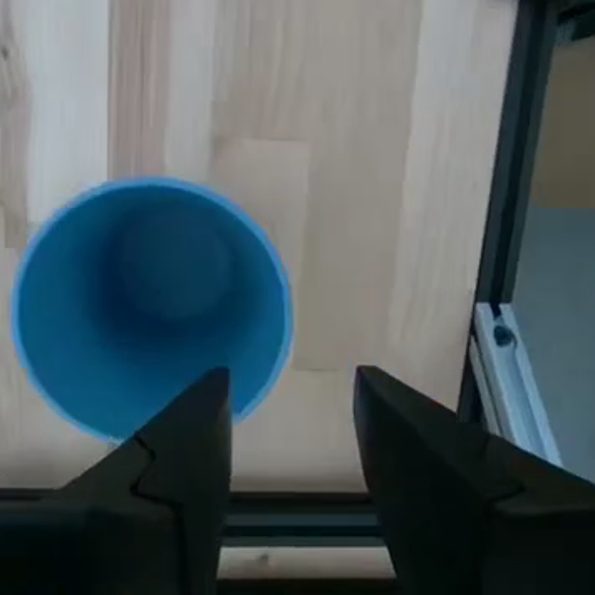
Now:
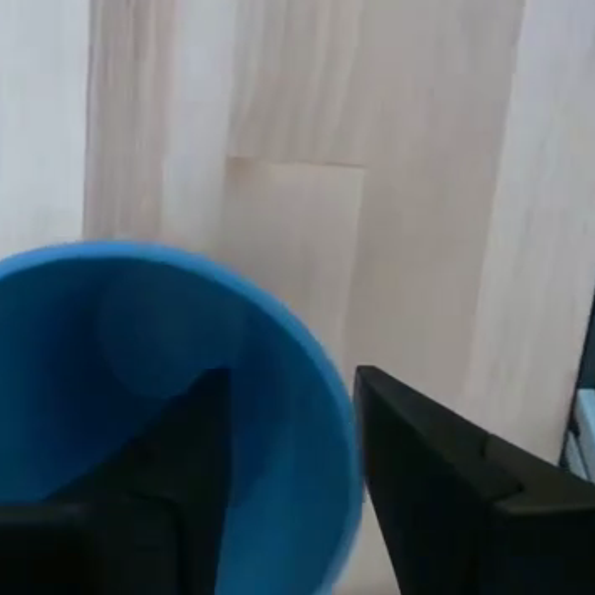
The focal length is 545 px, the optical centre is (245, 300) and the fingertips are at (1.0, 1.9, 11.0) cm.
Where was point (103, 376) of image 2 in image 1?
[125, 296]
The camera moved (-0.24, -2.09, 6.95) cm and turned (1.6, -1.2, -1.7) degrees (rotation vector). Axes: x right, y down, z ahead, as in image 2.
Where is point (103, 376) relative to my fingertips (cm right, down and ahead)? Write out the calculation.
Same point in image 1: (125, 296)
Lens distortion: small
Corrected for the turn = (125, 296) rotated by (-1.6, 1.2, 1.7) degrees = (137, 308)
Disparity in y = 308 − 376 = -68 px
Pixels from centre = 308 − 300 = 8 px
Depth = (focal length × move down − pixels from centre × move ahead) / disparity = (545 × (-2.09) − 8 × 6.95) / (-68) = (-1139.05 − 55.6) / (-68) = -1194.65 / (-68) = 17.6 cm
Right of the camera = (x − centre x) × depth / focal length = (103 − 245) × 17.6 / 545 = -4.6 cm
Down from the camera = (y − centre y) × depth / focal length = (376 − 300) × 17.6 / 545 = 2.5 cm
From the fingertips = (right, down, depth) − fingertips = (-4.6, 2.5, 17.6) − (1.0, 1.9, 11.0) = (-5.6, 0.6, 6.6) cm
Would the fingertips close on that exact spot? no
